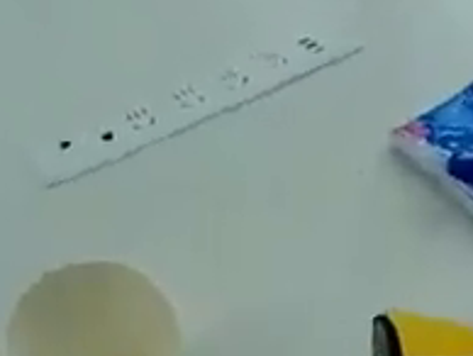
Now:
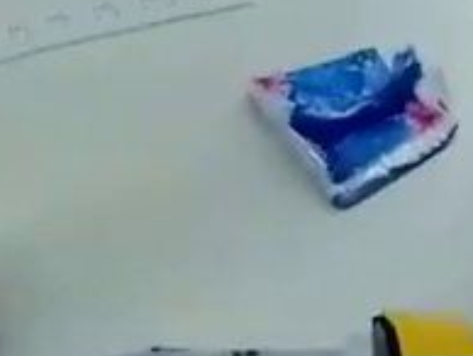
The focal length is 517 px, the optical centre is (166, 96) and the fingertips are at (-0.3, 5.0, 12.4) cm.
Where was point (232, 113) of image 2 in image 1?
[377, 166]
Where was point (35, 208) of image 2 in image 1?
[219, 305]
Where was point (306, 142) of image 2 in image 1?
[465, 185]
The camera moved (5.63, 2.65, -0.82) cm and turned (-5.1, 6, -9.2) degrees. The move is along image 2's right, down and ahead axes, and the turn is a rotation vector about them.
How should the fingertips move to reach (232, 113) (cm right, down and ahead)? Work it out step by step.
Same point in image 1: (377, 166)
Lens distortion: too large to triangulate
Estimated depth ≈ 34.3 cm
Right of the camera = (x − centre x) × depth / focal length = (232 − 166) × 34.3 / 517 = 4.4 cm
Down from the camera = (y − centre y) × depth / focal length = (113 − 96) × 34.3 / 517 = 1.1 cm
From the fingertips = (right, down, depth) − fingertips = (4.4, 1.1, 34.3) − (-0.3, 5.0, 12.4) = (4.7, -3.9, 21.9) cm
Would closing now pinch that exact spot? no
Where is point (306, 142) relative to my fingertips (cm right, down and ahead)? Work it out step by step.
Same point in image 1: (465, 185)
Lens distortion: too large to triangulate
Estimated depth ≈ 29.7 cm
Right of the camera ≈ 8.3 cm
Down from the camera ≈ 2.7 cm
From the fingertips = (right, down, depth) − fingertips = (8.3, 2.7, 29.7) − (-0.3, 5.0, 12.4) = (8.6, -2.3, 17.3) cm
Would closing now pinch that exact spot? no
